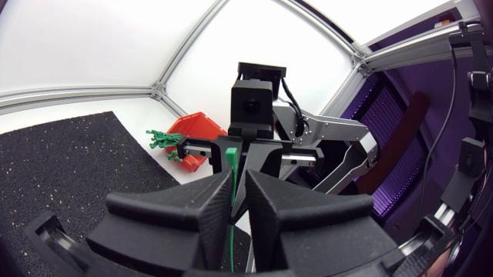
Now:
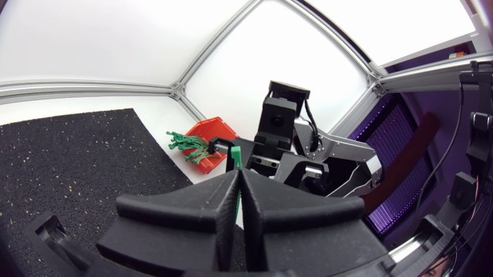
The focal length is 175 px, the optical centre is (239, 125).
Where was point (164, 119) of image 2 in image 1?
[147, 121]
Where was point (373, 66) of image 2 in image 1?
[357, 46]
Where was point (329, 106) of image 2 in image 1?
[314, 91]
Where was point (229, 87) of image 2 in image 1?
[209, 81]
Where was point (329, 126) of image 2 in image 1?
[317, 111]
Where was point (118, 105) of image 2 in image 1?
[97, 109]
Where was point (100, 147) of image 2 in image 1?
[80, 152]
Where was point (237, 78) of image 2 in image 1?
[217, 71]
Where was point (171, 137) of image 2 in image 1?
[151, 136]
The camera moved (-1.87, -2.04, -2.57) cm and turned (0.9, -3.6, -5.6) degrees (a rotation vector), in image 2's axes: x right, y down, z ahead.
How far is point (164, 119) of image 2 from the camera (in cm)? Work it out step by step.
Same point in image 1: (147, 121)
Lens distortion: too large to triangulate
Depth ≈ 64.7 cm
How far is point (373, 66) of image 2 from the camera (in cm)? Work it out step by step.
Same point in image 1: (357, 46)
Lens distortion: too large to triangulate
Depth ≈ 58.4 cm
